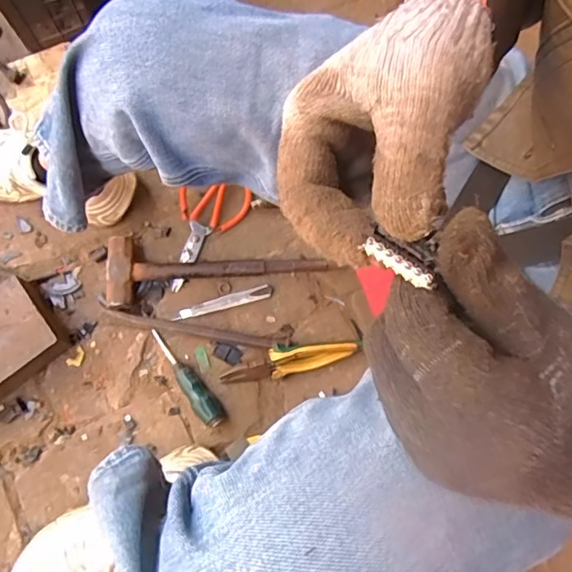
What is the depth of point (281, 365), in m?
0.70
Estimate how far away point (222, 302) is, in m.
0.75
